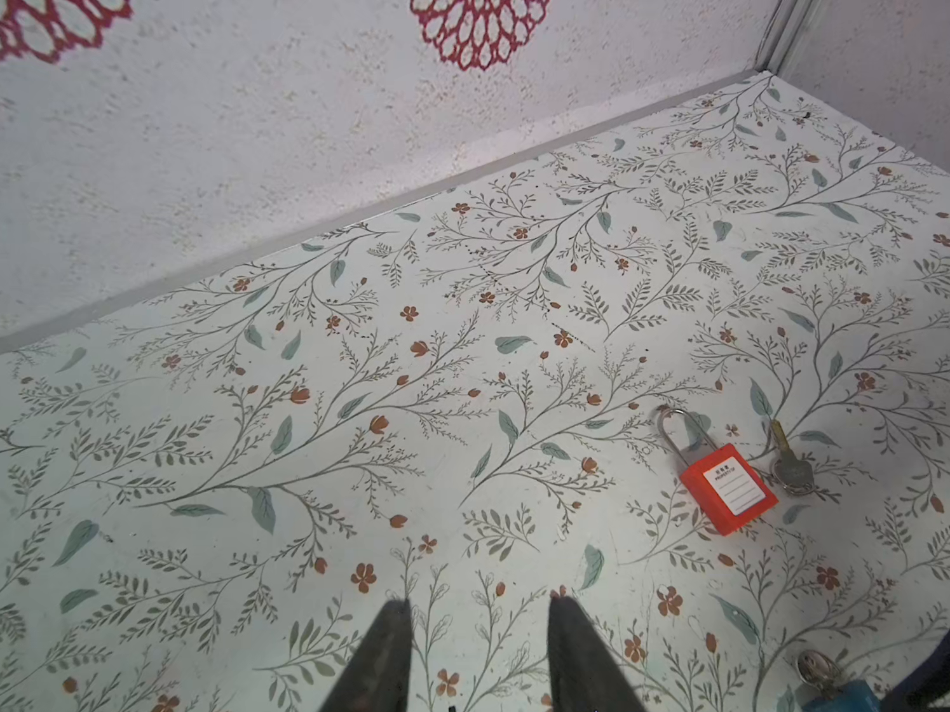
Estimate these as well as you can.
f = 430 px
end effector to the loose key at pixel (790,465) axial	0.186 m.
fingertip-to-orange padlock at pixel (726,487) distance	0.255 m.
lateral correction for the loose key at pixel (790,465)	Right.
